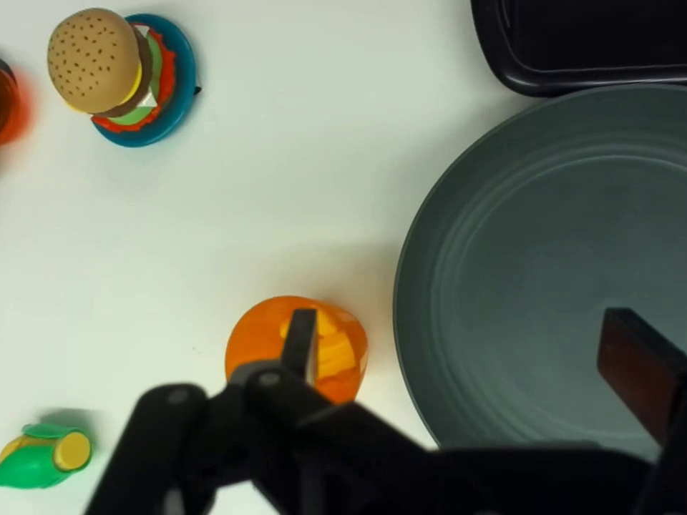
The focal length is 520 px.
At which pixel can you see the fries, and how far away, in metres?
[333,351], 0.284 metres

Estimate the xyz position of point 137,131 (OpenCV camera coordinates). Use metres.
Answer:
(-0.149, -0.092, 0.385)

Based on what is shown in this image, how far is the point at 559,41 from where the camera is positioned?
311 millimetres

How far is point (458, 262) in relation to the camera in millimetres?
322

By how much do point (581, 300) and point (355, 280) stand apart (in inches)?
5.59

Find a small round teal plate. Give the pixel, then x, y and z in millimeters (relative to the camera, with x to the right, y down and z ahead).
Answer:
(184, 71), at (-113, -134, 380)

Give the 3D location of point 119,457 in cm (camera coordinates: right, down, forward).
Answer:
(-3.9, 3.5, 9.3)

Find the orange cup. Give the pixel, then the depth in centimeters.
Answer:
(257, 334), 28.6 centimeters

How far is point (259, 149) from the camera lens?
0.374 metres

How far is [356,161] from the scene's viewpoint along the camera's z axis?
354mm

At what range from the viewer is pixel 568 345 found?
31.4 centimetres

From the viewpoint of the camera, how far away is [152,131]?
0.383m

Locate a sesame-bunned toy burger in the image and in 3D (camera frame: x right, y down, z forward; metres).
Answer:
[99,64], at (-0.154, -0.122, 0.337)

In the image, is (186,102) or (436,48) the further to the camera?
(186,102)

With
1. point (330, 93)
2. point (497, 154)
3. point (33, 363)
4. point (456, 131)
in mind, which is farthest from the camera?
point (33, 363)

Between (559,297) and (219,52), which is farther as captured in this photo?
(219,52)

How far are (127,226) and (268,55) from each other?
166 millimetres

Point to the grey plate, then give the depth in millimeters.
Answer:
[559, 250], 314 millimeters

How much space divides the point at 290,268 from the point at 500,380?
6.18 inches

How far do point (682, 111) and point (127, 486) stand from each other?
12.21 inches

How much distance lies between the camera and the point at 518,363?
0.321 m

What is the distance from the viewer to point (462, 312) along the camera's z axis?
1.067 feet
